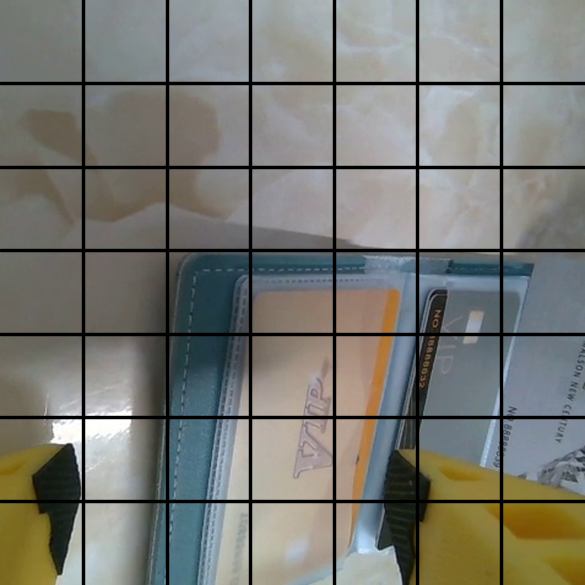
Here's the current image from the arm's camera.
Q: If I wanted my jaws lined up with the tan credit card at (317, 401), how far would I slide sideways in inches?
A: 0.9 right
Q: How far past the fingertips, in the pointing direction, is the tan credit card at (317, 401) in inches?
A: 1.2
